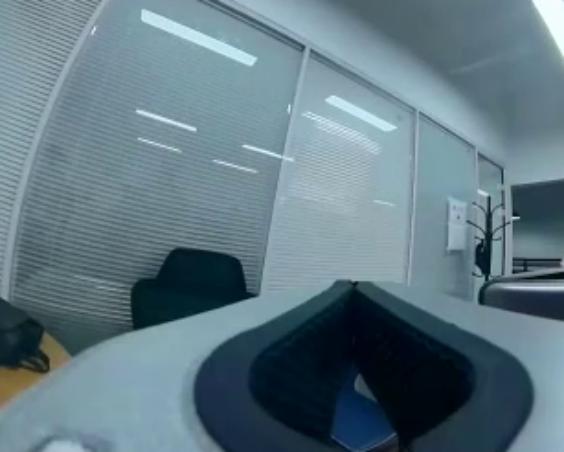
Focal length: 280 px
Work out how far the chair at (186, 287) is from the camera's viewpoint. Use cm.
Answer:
114.3cm
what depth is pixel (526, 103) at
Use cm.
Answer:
232.9cm
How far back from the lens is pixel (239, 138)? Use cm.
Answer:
131.4cm
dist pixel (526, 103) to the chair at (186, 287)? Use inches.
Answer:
154.0in
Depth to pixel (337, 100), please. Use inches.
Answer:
60.0in
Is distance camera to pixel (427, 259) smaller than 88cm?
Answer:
no
